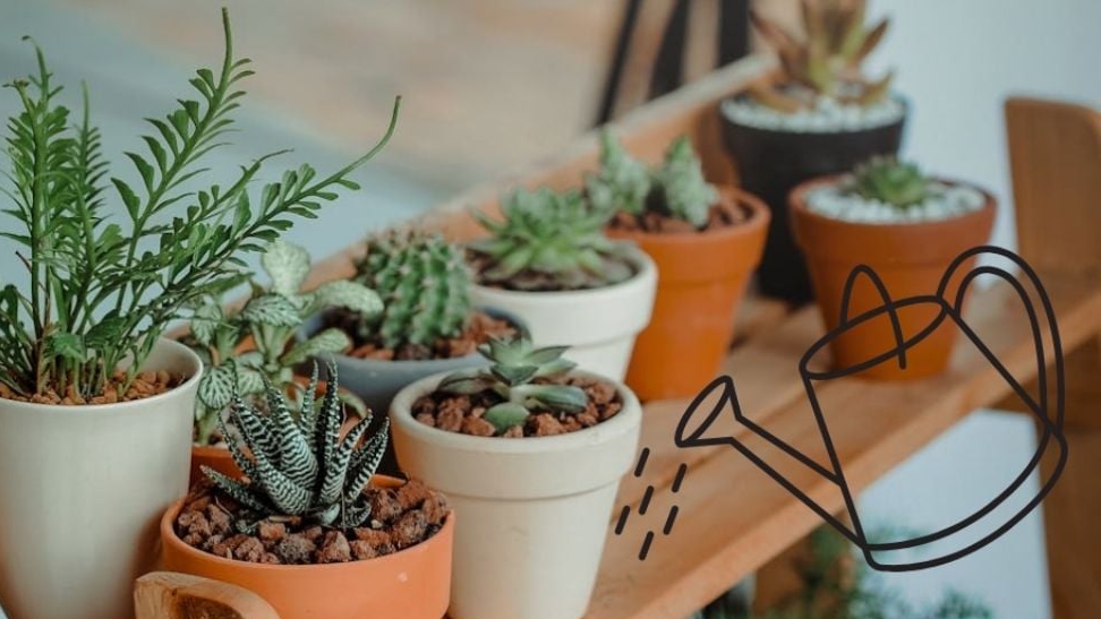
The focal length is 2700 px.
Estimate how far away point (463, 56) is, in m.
1.939
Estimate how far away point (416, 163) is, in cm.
194.9
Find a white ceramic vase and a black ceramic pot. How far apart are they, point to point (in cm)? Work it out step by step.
White ceramic vase: at (77, 525), depth: about 99.5 cm
Black ceramic pot: at (786, 173), depth: about 149.2 cm
Gap across the image: about 37.9 cm
Depth gap = 149.2 - 99.5 = 49.7 cm
Total distance = sqrt(gap across the image^2 + depth gap^2) = sqrt(37.9^2 + 49.7^2) = 62.5 cm
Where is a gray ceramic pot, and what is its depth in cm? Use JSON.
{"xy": [392, 372], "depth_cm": 112.8}
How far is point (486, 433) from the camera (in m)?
1.047
